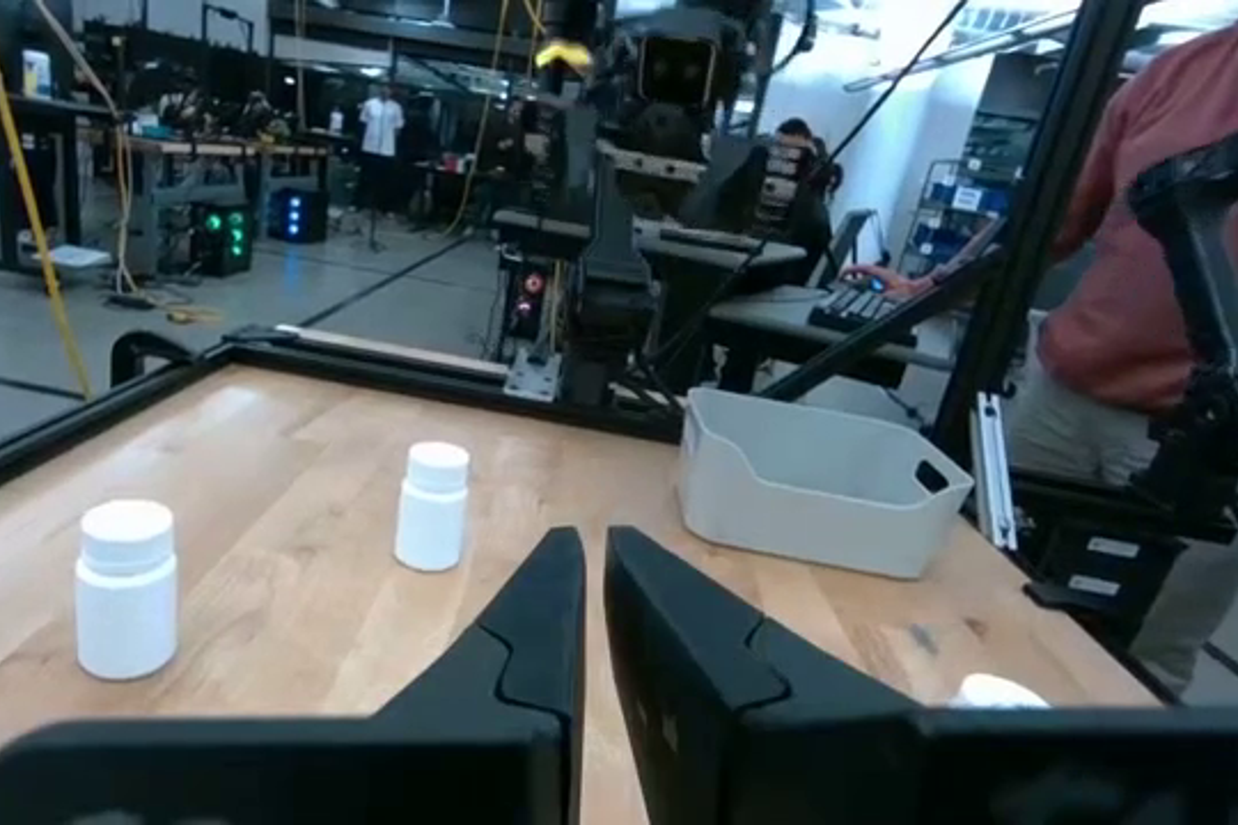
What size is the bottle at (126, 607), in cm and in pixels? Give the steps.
True size ~ 7.9 cm
Endpoints: (126, 500), (126, 679)
Size in pixels = 679 - 500 = 179 px
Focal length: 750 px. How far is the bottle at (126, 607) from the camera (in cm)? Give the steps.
Distance from the camera = focal length * true size / size in pixels = 750 * 7.9 / 179 = 33.1 cm
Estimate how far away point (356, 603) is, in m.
0.41
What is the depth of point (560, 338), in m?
0.75
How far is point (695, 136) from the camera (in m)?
0.45
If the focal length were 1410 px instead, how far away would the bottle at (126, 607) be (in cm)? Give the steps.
Distance from the camera = focal length * true size / size in pixels = 1410 * 7.9 / 179 = 62.2 cm
